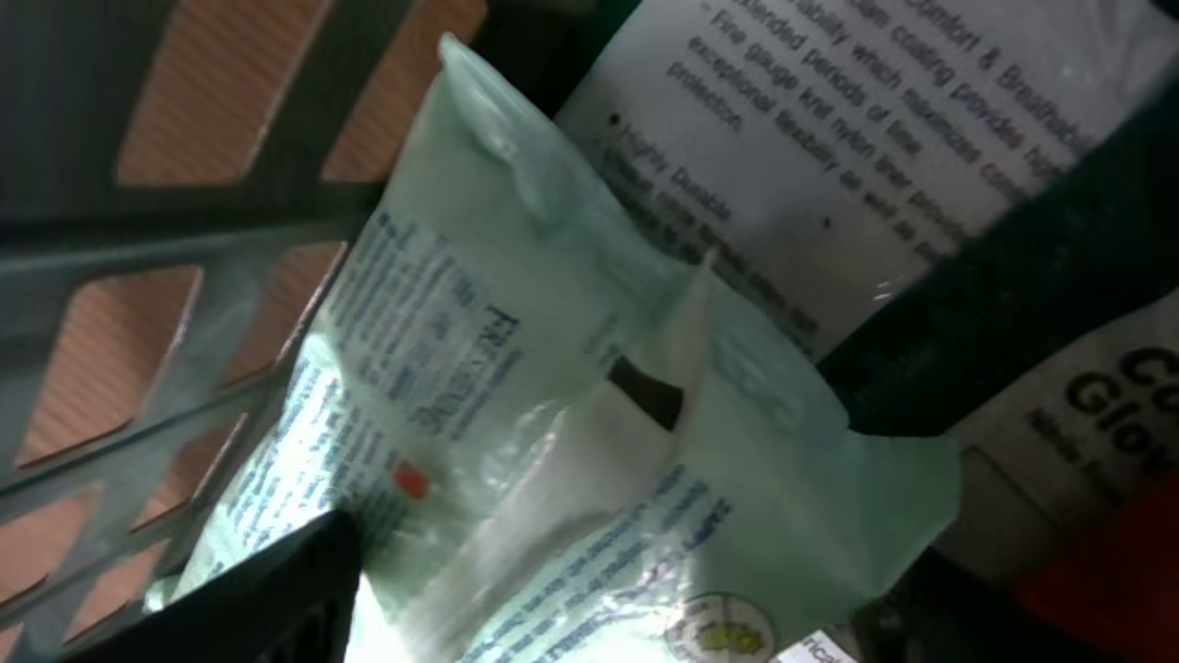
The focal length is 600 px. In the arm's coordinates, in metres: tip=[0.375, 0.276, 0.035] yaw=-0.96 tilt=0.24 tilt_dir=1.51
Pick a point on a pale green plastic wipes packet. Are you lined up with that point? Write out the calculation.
Pale green plastic wipes packet: pixel (595, 535)
Going straight down, the gripper lands at: (587, 544)
Offset right in the picture ≈ 0.006 m
Offset up in the picture ≈ 0.019 m
Picture right, in the arm's axes = (cos(yaw), sin(yaw)) = (cos(-0.96), sin(-0.96)) = (0.574, -0.819)
Picture up, in the arm's axes = (-sin(yaw), cos(yaw)) = (0.819, 0.574)
Move = offset right × picture right + offset up × picture up = 0.006 × (0.574, -0.819) + 0.019 × (0.819, 0.574) = (0.019, 0.006) m
Goal = tip + move = (0.375, 0.276) + (0.019, 0.006) = (0.394, 0.282) m
Length of the move = √(0.019² + 0.006²) = 0.01992 m
Lined up (within 0.02 m)? 0.01992 < 0.02, so yes
